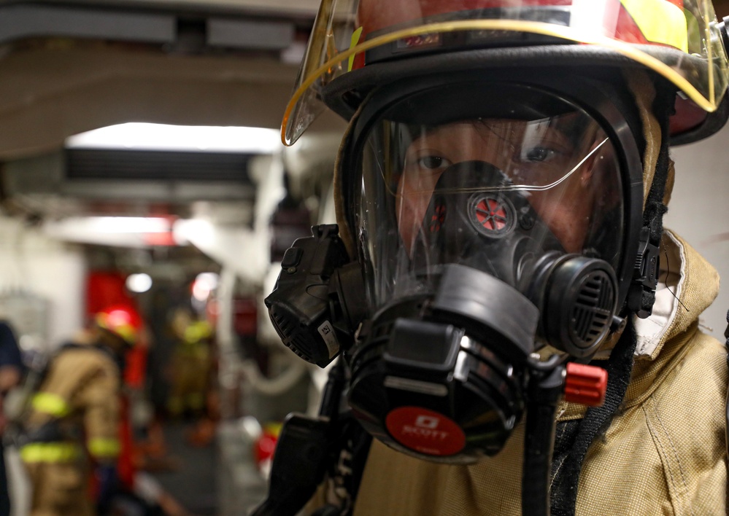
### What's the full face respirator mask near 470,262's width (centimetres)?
21.1 cm.

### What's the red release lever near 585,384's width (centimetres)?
2.8 cm.

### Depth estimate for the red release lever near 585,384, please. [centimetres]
60.7 cm.

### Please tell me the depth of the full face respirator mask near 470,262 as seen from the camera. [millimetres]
647 mm.

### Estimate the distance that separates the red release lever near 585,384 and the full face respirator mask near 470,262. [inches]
4.3 in.

